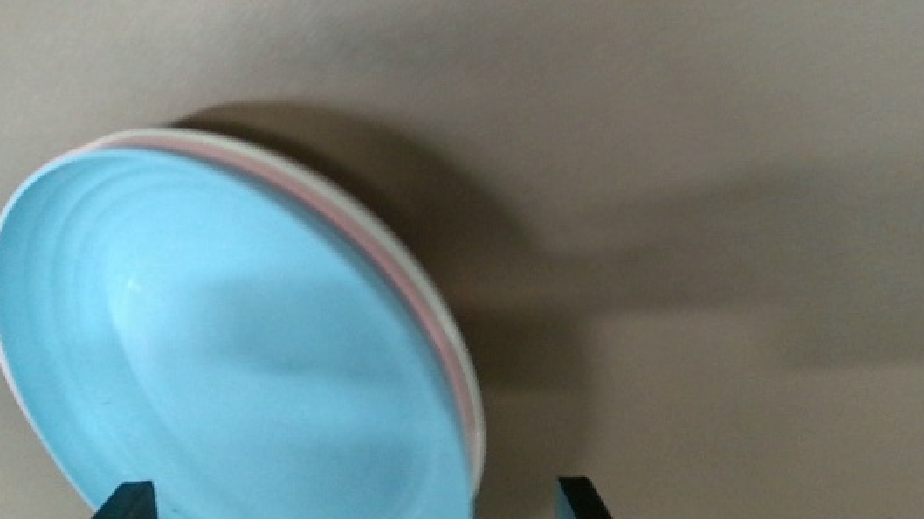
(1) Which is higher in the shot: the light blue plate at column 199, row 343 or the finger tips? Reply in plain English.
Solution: The light blue plate at column 199, row 343 is higher in the shot.
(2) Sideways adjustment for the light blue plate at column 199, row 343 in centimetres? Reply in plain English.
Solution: Roughly 7 cm left.
